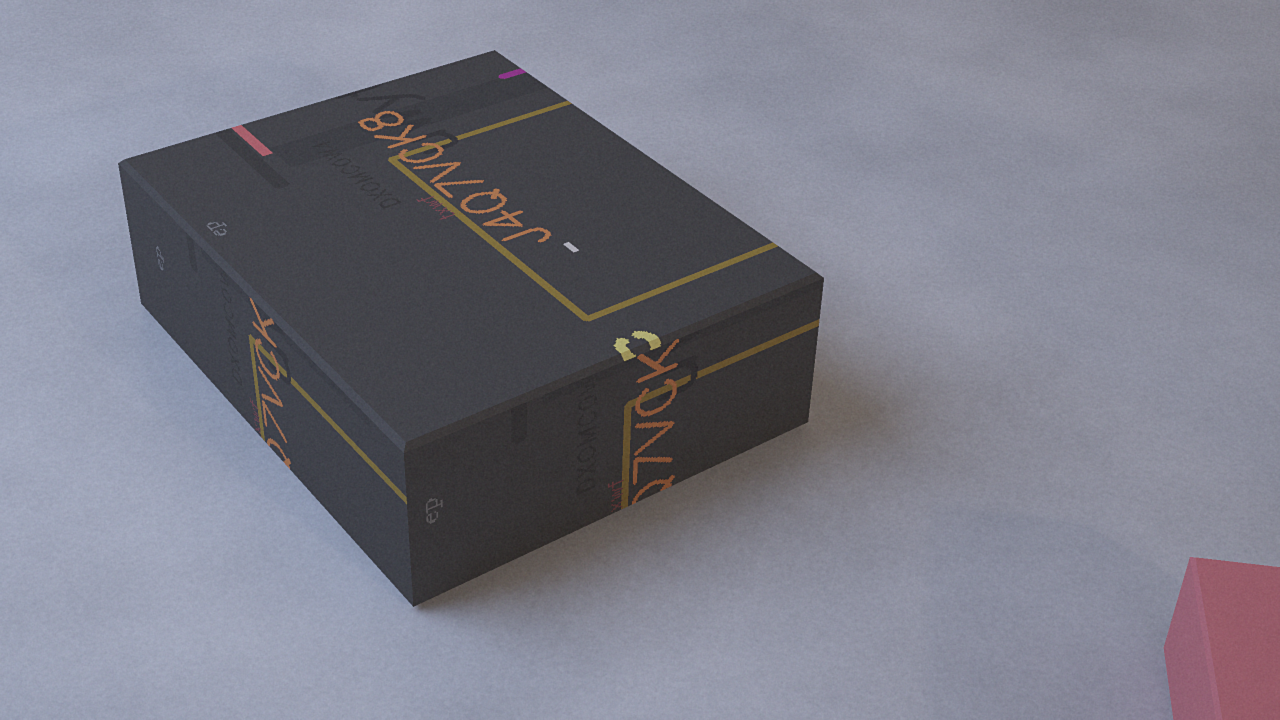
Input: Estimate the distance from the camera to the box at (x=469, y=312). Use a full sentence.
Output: The estimated depth of the box at (x=469, y=312) from the camera is 236 millimeters.
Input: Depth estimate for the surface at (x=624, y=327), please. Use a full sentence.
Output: From the lens, the surface at (x=624, y=327) is about 234 millimeters away.
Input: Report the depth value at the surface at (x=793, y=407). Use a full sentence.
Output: The surface at (x=793, y=407) appears at a camera distance of 258 millimeters.
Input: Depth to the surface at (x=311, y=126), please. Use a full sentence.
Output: In this image, the depth of the surface at (x=311, y=126) is roughly 275 millimeters.
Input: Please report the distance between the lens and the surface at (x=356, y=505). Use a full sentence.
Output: In camera coordinates, the surface at (x=356, y=505) has a depth of 233 millimeters.
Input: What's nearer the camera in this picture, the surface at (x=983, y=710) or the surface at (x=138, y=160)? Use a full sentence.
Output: Between the surface at (x=983, y=710) and the surface at (x=138, y=160), the one that comes first in depth is the surface at (x=983, y=710).
